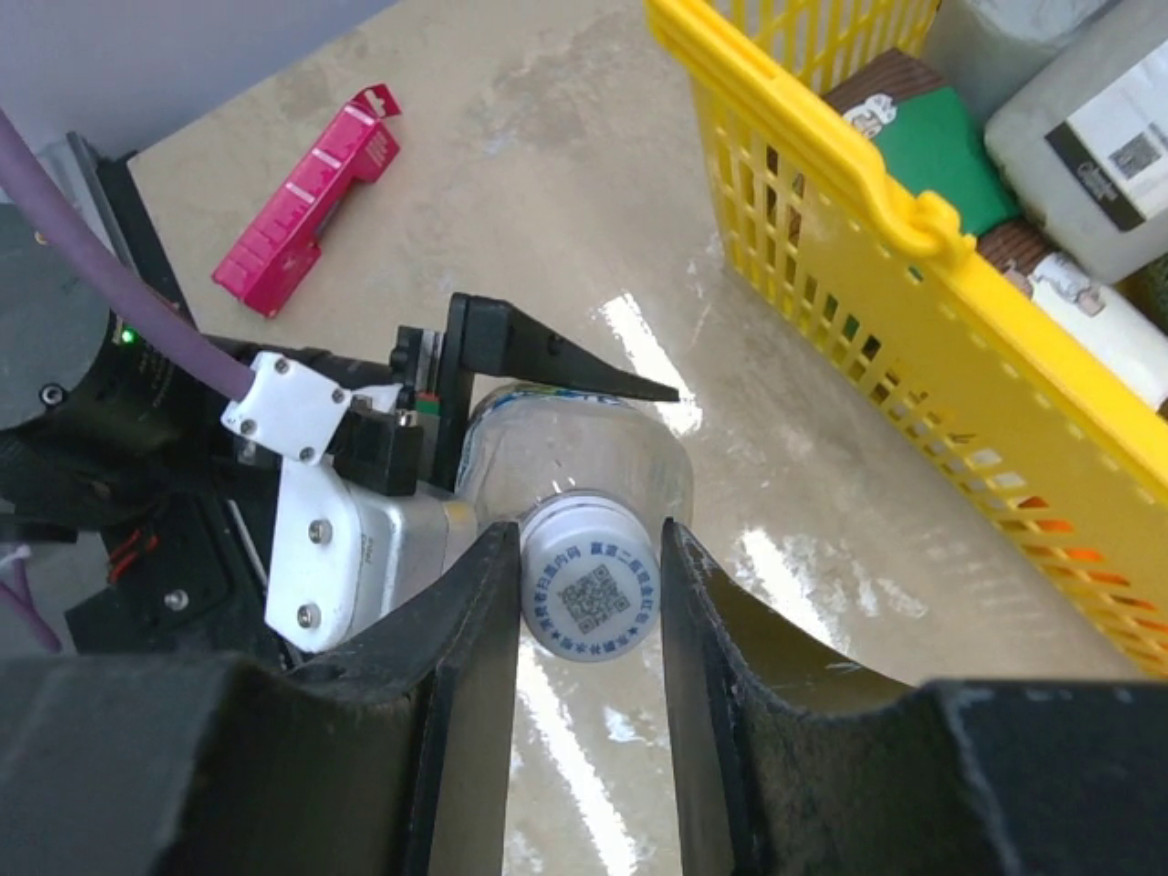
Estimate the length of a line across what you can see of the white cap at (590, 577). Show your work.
Actual size ≈ 3.2 cm
Endpoints: (588, 494), (593, 660)
Apparent size = √((593 - 588)² + (660 - 494)²) = 166 px
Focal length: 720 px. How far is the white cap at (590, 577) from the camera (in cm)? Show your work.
Depth = focal length × actual size / apparent size = 720 × 3.2 / 166 = 13.9 cm
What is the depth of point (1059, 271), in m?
0.35
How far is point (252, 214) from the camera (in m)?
0.54
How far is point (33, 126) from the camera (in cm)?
54.2
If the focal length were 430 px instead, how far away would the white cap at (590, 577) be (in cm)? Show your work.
Depth = focal length × actual size / apparent size = 430 × 3.2 / 166 = 8.3 cm
